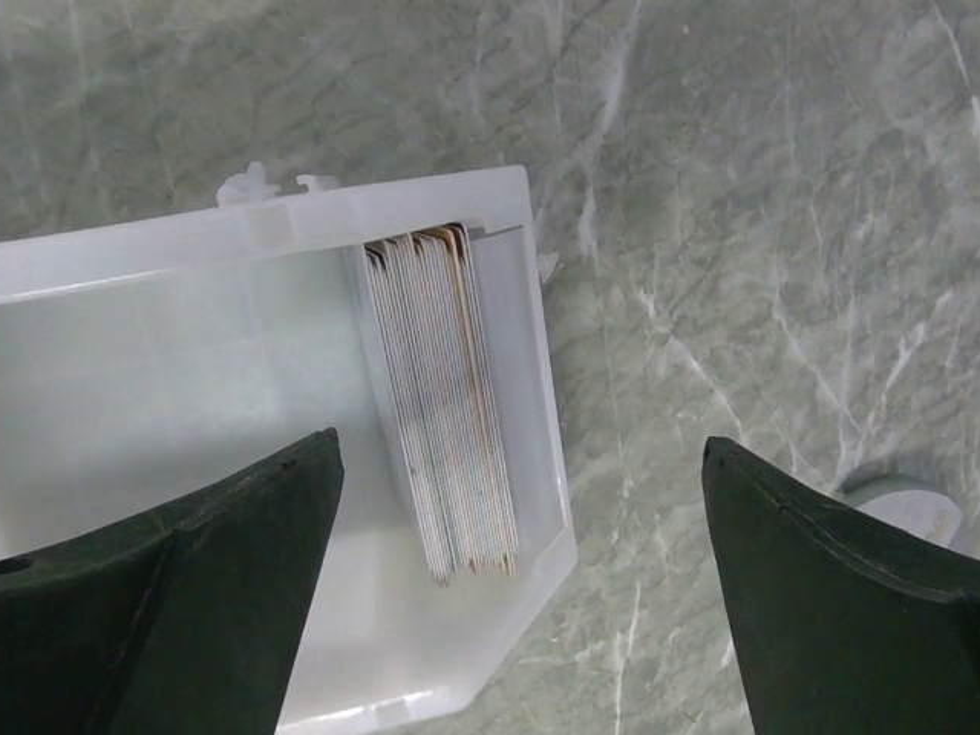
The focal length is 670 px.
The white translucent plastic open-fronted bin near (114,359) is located 13.1 cm from the end effector's fingertips.
